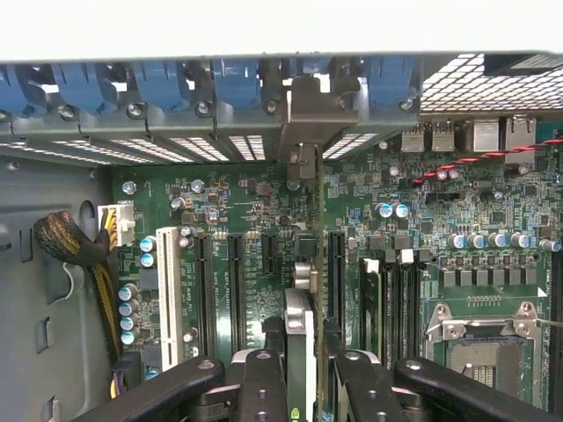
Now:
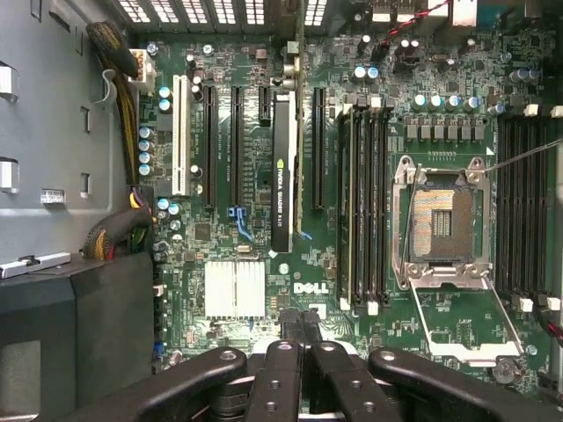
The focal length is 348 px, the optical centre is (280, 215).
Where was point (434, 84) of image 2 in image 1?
[475, 216]
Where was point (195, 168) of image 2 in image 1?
[189, 336]
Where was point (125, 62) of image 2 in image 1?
[91, 258]
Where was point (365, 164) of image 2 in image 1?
[392, 318]
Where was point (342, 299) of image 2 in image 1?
out of view
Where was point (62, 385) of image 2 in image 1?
out of view
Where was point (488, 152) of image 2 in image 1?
[540, 294]
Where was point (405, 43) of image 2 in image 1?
[442, 175]
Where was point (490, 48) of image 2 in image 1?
[543, 168]
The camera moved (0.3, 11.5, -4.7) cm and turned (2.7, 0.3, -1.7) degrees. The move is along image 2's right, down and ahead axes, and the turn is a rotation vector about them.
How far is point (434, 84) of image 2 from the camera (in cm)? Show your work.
Match in image 1: (475, 216)
Lens distortion: small
With the camera's turn undone = (475, 216) rotated by (-2.7, -0.3, 1.7) degrees = (473, 238)
Shift in y = 238 - 84 = 154 px
Pixels from centre = 238 - 215 = 23 px
Depth = (focal length * move down - pixels from centre * move ahead) / shift = (348 * 11.5 - 23 * (-4.7)) / 154 = (4002 - (-108.1)) / 154 = 4110.1 / 154 = 26.7 cm
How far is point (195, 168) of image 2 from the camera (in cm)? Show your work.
Match in image 1: (189, 336)
Lens distortion: small
With the camera's turn undone = (189, 336) rotated by (-2.7, -0.3, 1.7) degrees = (182, 352)
Shift in y = 352 - 168 = 184 px
Pixels from centre = 352 - 215 = 137 px
Depth = (focal length * move down - pixels from centre * move ahead) / shift = (348 * 11.5 - 137 * (-4.7)) / 184 = (4002 - (-643.9)) / 184 = 4645.9 / 184 = 25.2 cm
